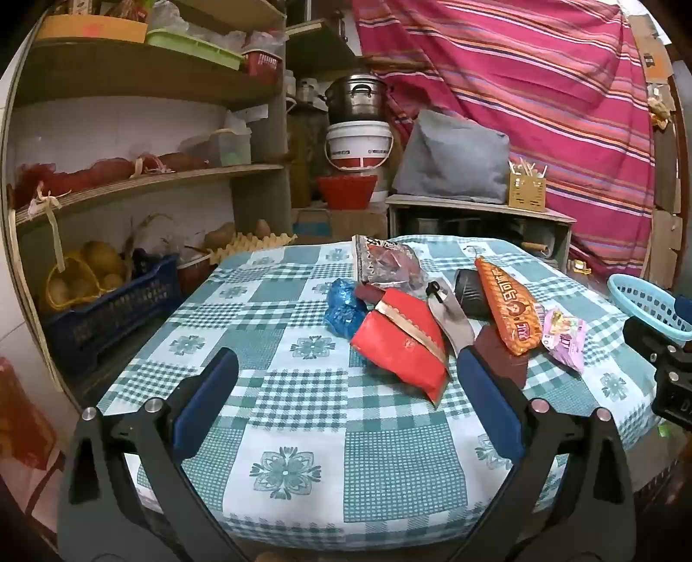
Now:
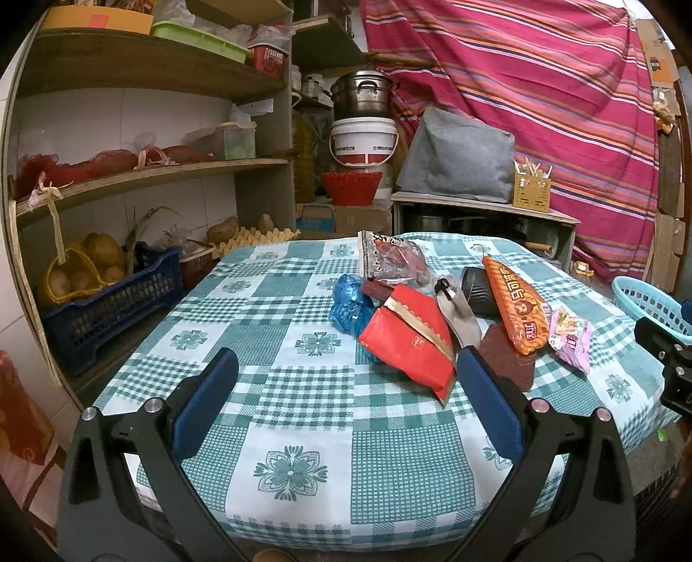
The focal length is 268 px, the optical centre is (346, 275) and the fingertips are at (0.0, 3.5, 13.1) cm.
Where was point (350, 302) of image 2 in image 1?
[343, 306]
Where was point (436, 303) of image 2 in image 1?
[427, 306]
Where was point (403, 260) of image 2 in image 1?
[396, 263]
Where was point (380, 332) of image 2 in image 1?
[371, 335]
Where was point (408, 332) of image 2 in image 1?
[399, 335]
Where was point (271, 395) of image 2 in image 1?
[267, 398]
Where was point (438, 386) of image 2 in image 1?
[429, 387]
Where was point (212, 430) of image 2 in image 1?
[210, 432]
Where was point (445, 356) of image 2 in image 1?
[437, 357]
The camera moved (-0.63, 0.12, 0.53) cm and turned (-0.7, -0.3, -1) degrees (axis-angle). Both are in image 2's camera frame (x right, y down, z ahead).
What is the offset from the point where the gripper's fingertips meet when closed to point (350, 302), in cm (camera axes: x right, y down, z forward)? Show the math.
Same point in image 1: (343, 306)
Lens distortion: small
Without the rotation = (343, 306) rotated by (0.7, 0.3, 1) degrees = (344, 303)
Disparity in x = 344 − 350 = -6 px, too small to triangulate
Depth ≈ 28.9 cm
Right of the camera = (x − centre x) × depth / focal length = (350 − 346) × 28.9 / 268 = 0.4 cm
Down from the camera = (y − centre y) × depth / focal length = (302 − 275) × 28.9 / 268 = 2.9 cm
From the fingertips = (right, down, depth) − fingertips = (0.4, 2.9, 28.9) − (0.0, 3.5, 13.1) = (0.4, -0.6, 15.8) cm
Between the fingers? no
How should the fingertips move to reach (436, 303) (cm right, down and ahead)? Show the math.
Same point in image 1: (427, 306)
Lens distortion: small
Without the rotation = (427, 306) rotated by (0.7, 0.3, 1) degrees = (428, 304)
Disparity in x = 428 − 436 = -8 px, too small to triangulate
Depth ≈ 23.6 cm
Right of the camera ≈ 8.3 cm
Down from the camera ≈ 2.6 cm
From the fingertips = (right, down, depth) − fingertips = (8.3, 2.6, 23.6) − (0.0, 3.5, 13.1) = (8.3, -0.9, 10.5) cm
Between the fingers? no
